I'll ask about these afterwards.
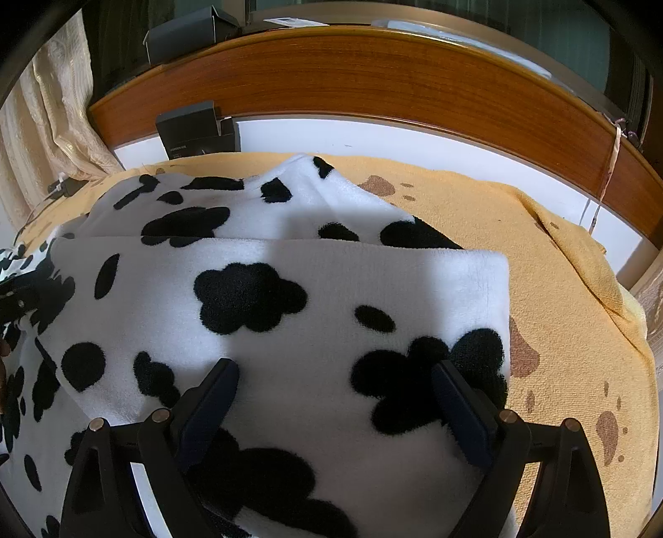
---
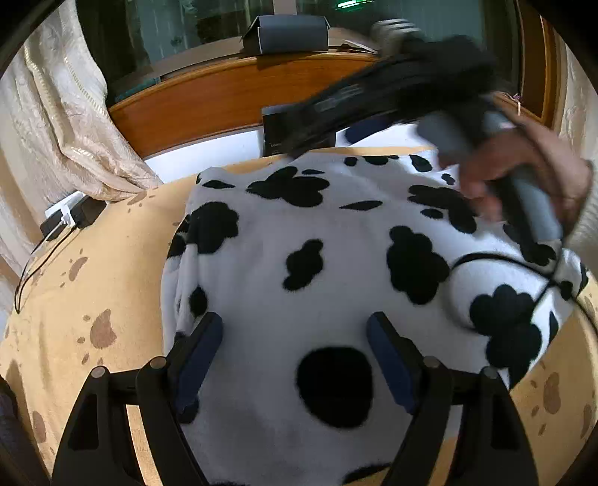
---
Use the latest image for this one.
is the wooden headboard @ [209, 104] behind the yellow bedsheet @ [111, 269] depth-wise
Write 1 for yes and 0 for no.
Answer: 1
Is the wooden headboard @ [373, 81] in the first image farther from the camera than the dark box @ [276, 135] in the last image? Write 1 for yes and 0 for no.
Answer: 0
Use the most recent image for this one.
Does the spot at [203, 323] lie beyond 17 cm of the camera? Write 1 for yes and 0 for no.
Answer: 0
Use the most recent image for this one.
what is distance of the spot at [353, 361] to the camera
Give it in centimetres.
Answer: 10.6 cm
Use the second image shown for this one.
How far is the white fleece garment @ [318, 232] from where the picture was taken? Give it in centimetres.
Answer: 16.0 cm
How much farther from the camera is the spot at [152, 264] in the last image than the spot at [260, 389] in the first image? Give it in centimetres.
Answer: 10.6 cm
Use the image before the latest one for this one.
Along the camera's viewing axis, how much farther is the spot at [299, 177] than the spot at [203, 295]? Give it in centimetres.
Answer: 7.1 cm
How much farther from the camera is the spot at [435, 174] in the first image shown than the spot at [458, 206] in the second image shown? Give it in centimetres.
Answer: 9.9 cm
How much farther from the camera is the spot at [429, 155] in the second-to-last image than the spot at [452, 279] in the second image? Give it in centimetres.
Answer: 15.2 cm
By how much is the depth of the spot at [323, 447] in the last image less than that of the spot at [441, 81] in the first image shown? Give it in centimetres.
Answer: 12.2 cm
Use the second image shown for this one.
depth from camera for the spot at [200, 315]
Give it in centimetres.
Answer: 12.4 cm
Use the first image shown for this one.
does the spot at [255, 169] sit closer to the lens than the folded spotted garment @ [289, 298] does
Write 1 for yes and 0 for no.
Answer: 0
